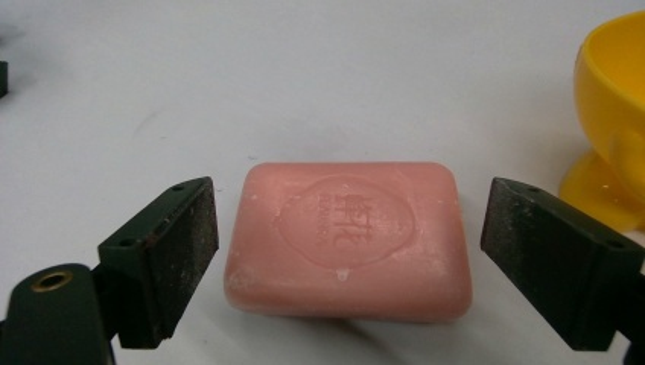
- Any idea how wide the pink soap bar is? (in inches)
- 2.0 in, roughly.
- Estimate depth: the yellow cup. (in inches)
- Close to 4.7 in.
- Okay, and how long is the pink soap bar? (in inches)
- close to 3.0 in
